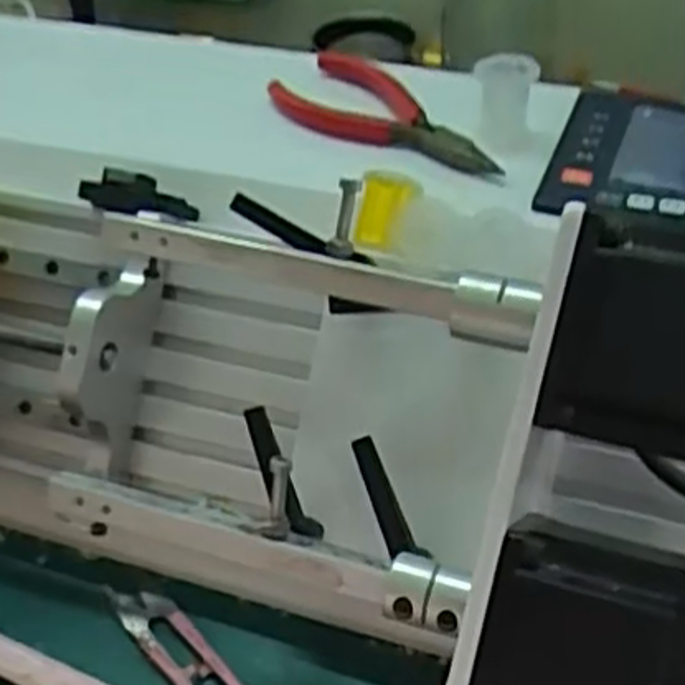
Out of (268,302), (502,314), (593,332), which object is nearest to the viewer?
(593,332)

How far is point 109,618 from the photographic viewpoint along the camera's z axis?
0.43 meters

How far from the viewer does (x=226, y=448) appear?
411 millimetres

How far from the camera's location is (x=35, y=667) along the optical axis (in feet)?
1.31

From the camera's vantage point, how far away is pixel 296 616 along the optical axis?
0.42m

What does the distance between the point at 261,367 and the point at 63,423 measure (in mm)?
90

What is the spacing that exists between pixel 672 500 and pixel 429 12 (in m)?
0.47

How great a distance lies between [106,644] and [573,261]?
0.27 m

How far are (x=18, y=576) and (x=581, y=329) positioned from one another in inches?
11.91

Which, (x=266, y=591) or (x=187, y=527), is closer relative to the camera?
(x=187, y=527)

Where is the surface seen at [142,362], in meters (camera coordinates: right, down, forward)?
(-0.083, 0.009, 0.422)

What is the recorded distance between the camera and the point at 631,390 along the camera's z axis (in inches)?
9.58

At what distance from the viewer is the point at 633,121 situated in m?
0.45

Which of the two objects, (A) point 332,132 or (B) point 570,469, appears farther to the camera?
(A) point 332,132

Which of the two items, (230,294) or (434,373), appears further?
(230,294)

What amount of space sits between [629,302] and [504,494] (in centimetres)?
5.7

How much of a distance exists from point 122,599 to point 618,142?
0.29 meters

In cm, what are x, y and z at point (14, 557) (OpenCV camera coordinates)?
(-15.0, 9.8, 45.4)

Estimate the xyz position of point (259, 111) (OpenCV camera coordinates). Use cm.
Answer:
(-3.8, -10.6, 48.3)

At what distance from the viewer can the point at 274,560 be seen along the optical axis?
0.968 ft

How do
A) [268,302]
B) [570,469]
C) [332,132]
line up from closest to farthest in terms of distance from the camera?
[570,469]
[268,302]
[332,132]

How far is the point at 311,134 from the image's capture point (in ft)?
1.51

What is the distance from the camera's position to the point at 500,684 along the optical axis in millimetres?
253
